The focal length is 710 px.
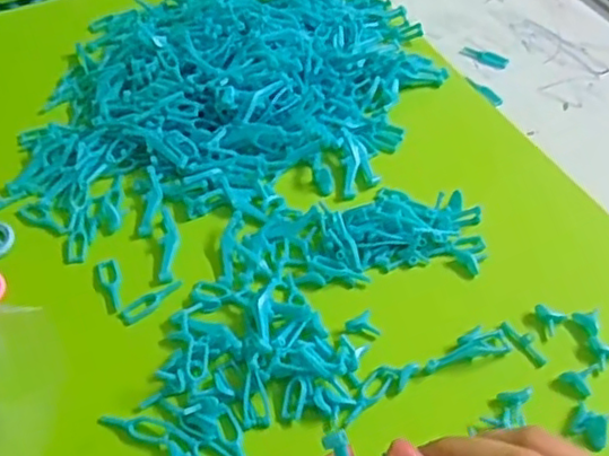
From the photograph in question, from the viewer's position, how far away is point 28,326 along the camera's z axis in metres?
0.363

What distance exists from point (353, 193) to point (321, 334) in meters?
0.111

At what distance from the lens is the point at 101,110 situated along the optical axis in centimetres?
50.4

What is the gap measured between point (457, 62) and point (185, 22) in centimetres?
21.3

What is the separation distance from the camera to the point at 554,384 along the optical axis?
0.380 meters

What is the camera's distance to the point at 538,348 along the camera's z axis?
395 mm

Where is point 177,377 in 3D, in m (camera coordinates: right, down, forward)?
(-0.066, 0.080, 0.382)

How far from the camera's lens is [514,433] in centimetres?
25.3

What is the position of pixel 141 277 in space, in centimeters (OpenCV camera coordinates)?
(-9.7, 3.0, 43.4)

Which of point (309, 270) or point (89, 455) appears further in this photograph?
point (309, 270)

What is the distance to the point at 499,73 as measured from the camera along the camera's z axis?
1.825 ft

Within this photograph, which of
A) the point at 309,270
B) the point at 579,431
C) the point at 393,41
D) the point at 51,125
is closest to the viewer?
the point at 579,431

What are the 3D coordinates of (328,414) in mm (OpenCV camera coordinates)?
(13, 98, 371)

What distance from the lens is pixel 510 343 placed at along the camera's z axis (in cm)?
39.8

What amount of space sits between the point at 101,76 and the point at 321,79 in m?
0.160

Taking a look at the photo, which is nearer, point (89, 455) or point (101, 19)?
point (89, 455)

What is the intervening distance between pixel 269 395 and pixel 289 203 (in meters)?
0.140

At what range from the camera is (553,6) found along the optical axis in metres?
0.614

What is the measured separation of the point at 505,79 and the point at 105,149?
306 millimetres

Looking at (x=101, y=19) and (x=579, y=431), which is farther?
(x=101, y=19)

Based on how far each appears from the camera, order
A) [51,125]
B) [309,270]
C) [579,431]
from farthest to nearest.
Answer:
[51,125]
[309,270]
[579,431]

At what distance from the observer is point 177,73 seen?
508mm

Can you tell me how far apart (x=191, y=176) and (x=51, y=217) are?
0.090 m
